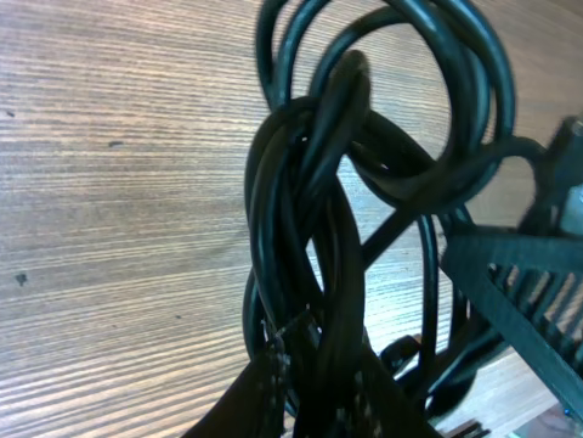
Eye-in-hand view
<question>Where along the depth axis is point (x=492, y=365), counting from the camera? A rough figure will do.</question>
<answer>Approximately 46 centimetres.</answer>
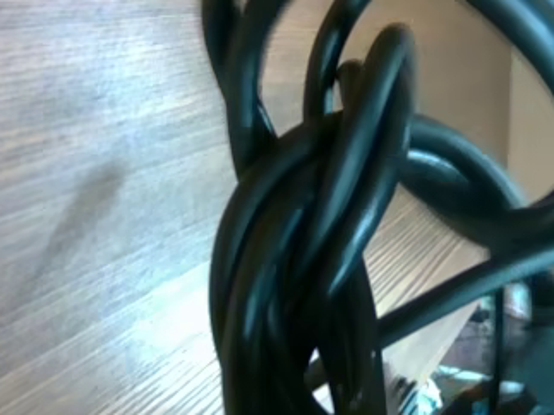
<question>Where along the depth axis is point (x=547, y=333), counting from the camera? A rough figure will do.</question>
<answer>Approximately 11 centimetres.</answer>
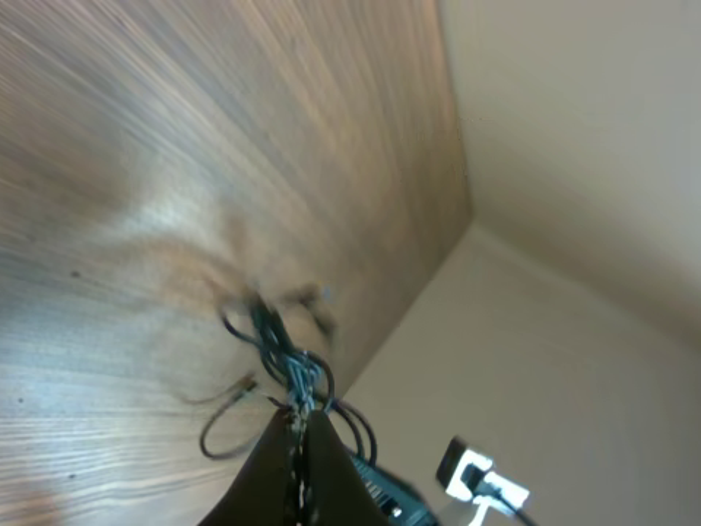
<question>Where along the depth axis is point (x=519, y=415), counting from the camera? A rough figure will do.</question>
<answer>Approximately 93 centimetres.</answer>
